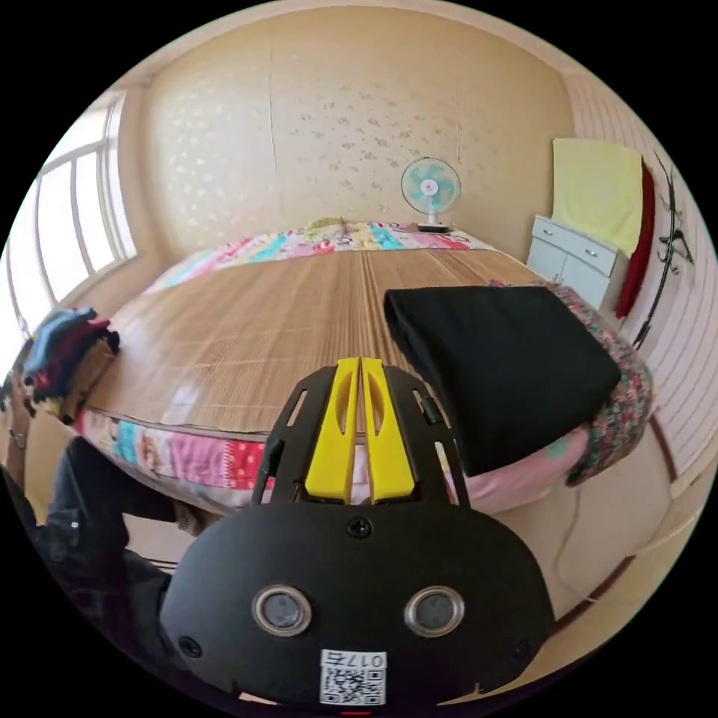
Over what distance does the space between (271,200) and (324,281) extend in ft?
3.966

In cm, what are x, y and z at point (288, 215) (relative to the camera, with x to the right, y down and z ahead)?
(-51.1, -109.1, 122.3)

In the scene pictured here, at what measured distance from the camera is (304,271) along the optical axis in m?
0.659

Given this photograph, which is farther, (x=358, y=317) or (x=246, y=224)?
(x=246, y=224)

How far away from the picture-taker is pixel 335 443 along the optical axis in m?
0.073

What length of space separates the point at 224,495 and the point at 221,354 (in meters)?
0.268

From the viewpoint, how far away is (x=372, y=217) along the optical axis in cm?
126.4

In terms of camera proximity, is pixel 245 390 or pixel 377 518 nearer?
pixel 377 518

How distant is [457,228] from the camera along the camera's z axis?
1.233 metres

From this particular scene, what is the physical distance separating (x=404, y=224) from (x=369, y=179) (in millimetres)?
409

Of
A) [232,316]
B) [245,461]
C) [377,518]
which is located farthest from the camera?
[232,316]

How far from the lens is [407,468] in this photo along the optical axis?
0.064 metres

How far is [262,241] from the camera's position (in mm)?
1170

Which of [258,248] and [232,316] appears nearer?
[232,316]

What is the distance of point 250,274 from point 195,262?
0.942 metres

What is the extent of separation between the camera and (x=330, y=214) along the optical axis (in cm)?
124.3

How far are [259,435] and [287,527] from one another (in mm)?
238

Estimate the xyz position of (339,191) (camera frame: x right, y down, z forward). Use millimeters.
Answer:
(-134, -1203, 1134)

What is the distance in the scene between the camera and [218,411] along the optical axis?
0.896 feet

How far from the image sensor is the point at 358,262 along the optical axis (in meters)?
0.684

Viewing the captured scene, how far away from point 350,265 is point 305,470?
711 mm

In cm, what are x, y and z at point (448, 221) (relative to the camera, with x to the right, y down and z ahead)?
(63.6, -104.3, 120.6)

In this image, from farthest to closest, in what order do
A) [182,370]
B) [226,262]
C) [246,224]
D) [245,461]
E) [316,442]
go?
[246,224] → [226,262] → [182,370] → [245,461] → [316,442]
